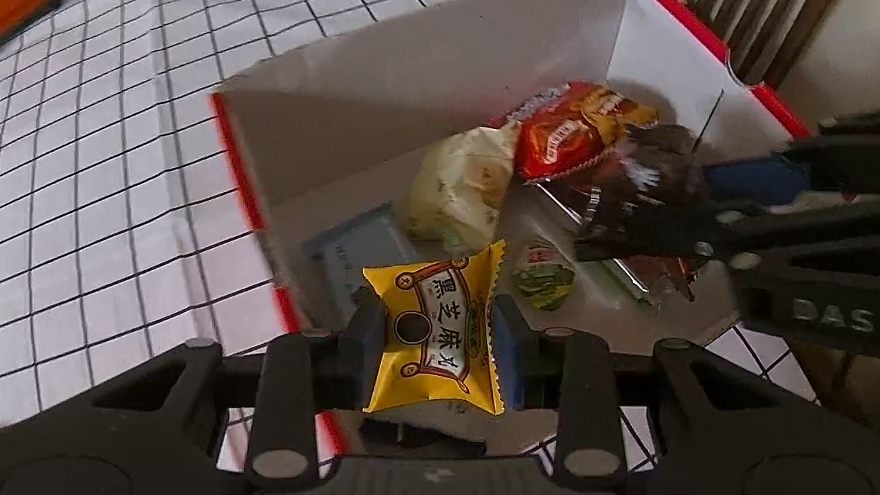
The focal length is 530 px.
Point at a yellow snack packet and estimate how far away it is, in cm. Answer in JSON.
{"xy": [435, 333], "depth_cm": 14.5}
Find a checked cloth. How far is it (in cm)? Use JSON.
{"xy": [87, 133], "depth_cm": 39.0}
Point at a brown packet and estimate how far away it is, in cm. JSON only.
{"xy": [642, 191], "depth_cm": 16.3}
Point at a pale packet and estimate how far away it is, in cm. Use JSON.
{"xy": [463, 184], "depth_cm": 29.5}
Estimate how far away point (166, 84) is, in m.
0.422
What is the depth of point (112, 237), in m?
0.332
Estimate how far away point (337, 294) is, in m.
0.284
